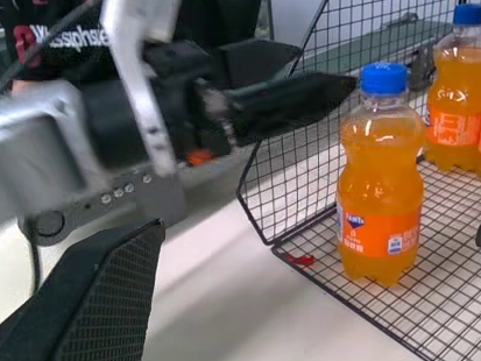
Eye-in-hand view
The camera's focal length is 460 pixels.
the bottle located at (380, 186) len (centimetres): 16
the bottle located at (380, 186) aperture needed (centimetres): 5
